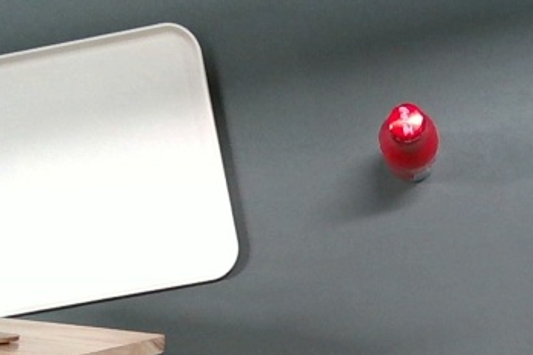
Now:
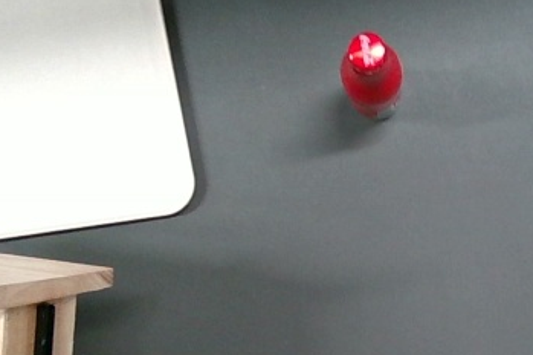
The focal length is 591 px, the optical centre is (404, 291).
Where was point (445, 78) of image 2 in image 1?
[477, 140]
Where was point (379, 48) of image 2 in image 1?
[417, 117]
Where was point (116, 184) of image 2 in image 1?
[164, 252]
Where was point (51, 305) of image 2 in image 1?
out of view
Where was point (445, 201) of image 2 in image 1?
[481, 258]
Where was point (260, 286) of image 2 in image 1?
[302, 347]
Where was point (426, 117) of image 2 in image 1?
[460, 177]
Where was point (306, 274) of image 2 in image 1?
[346, 334]
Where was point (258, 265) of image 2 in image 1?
[300, 326]
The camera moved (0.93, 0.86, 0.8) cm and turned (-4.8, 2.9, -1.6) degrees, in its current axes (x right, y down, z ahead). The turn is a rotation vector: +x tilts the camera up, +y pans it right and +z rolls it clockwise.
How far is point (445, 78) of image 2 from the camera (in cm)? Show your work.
In image 1: (477, 140)
Lens distortion: small
With the camera's turn undone = (477, 140) rotated by (4.8, -2.9, 1.6) degrees = (453, 89)
Parallax in y = 89 − 78 = 11 px
Pixels from centre = 89 − 291 = -202 px
Depth = (focal length × move down − pixels from centre × move ahead) / parallax = (591 × 0.86 − (-202) × 0.8) / 11 = (508.26 − (-161.6)) / 11 = 669.86 / 11 = 60.9 cm
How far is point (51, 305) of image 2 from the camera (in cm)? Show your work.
In image 1: out of view, so can't triangulate
Depth ≈ 39.7 cm
